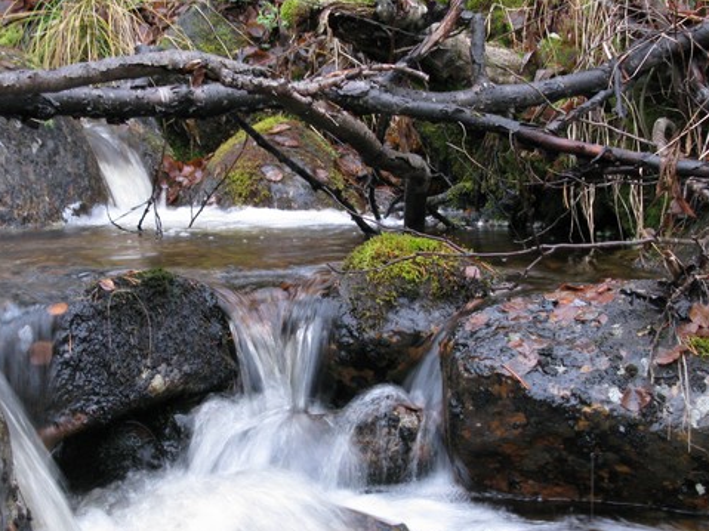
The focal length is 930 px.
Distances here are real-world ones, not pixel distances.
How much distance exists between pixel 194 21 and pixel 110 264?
457 cm

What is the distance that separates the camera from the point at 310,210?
7.53 meters

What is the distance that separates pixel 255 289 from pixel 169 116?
113cm

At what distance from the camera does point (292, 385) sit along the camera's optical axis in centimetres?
453

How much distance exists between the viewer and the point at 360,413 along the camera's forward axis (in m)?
4.24

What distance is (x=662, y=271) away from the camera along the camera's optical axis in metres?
5.40

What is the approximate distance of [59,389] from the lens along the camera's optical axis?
3919 millimetres

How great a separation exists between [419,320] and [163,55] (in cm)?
171

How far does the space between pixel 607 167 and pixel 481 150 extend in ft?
5.95

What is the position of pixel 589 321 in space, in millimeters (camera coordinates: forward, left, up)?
(3947, -991, -238)

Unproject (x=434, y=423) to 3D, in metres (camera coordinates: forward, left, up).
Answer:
(4.18, -0.36, -0.71)

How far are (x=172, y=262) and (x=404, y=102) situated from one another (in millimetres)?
1734

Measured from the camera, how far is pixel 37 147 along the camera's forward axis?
6.92m

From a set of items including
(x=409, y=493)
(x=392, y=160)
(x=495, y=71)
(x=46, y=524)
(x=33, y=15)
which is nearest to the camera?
(x=46, y=524)

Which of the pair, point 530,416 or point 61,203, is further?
point 61,203

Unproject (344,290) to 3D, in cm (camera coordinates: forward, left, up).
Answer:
(453, 5, -12)

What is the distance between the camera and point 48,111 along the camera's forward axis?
12.2ft

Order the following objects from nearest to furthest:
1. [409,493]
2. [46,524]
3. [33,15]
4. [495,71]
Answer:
[46,524] < [409,493] < [495,71] < [33,15]

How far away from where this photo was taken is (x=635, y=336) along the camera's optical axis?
12.7 feet

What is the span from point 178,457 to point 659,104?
3628 millimetres

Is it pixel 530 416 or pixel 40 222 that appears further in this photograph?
pixel 40 222

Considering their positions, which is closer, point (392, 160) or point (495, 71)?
point (392, 160)

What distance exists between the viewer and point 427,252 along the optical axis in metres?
4.56
